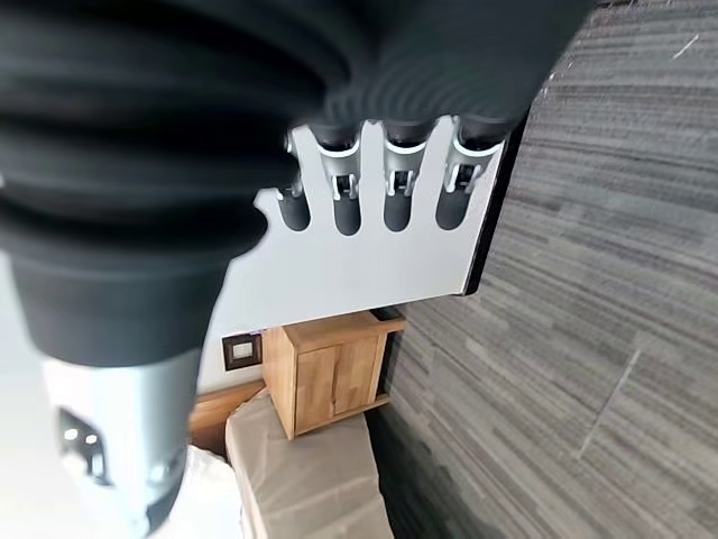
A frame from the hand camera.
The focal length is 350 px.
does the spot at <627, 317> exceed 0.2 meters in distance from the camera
yes
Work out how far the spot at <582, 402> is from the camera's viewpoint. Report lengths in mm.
about 632 millimeters
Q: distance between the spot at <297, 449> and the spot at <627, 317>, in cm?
about 87.6 centimeters
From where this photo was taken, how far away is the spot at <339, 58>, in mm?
about 59 millimeters
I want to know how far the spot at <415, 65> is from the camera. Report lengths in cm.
about 6.7 centimeters
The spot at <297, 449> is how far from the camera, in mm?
about 1048 millimeters
